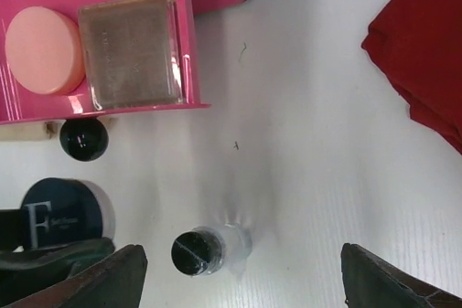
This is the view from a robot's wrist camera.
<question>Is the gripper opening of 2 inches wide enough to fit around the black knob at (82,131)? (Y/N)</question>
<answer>Y.</answer>
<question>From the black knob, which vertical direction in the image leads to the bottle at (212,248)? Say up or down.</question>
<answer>Down.</answer>
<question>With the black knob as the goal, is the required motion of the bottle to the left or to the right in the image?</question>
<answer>Left.</answer>
